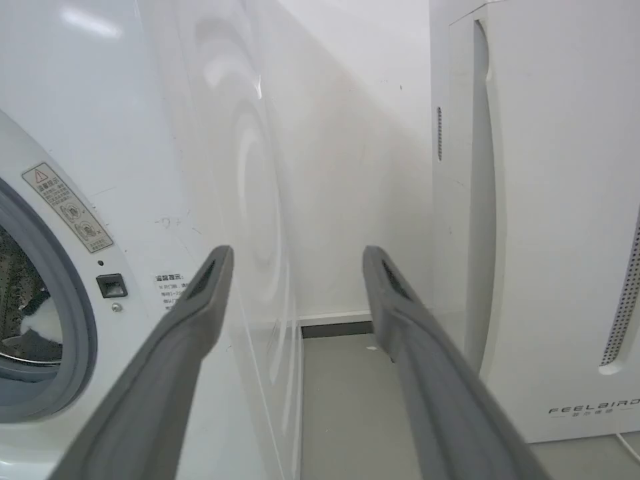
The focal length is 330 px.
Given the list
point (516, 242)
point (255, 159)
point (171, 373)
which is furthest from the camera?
point (255, 159)

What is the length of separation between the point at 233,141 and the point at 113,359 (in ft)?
0.863

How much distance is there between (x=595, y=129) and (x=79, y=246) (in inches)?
20.68

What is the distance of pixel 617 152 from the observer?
37.3 centimetres

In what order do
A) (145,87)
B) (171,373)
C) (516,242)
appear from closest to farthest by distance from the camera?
(171,373)
(145,87)
(516,242)

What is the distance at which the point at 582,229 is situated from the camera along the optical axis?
15.96 inches

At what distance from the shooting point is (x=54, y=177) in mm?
238

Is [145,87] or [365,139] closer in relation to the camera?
[145,87]

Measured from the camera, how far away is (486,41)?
359mm

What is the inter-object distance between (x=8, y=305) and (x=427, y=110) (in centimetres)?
89.6

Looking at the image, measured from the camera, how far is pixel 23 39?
0.185 m

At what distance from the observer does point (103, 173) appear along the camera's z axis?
0.715ft

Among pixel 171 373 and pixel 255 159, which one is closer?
pixel 171 373

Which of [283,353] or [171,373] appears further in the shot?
[283,353]

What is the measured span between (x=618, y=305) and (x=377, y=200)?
0.449 meters

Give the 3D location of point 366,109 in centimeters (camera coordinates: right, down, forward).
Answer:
(9.7, -27.4, 69.5)

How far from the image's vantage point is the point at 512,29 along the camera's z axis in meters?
0.333

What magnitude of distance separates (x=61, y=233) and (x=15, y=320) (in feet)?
1.561

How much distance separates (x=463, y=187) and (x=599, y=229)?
15.8 cm

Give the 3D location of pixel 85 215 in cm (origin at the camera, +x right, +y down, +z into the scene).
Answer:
(-19.1, -2.0, 25.0)

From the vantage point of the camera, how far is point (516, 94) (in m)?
0.357

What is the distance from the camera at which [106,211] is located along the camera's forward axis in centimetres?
22.8

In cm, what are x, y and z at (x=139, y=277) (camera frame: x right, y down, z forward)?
(-14.4, 2.9, 24.9)
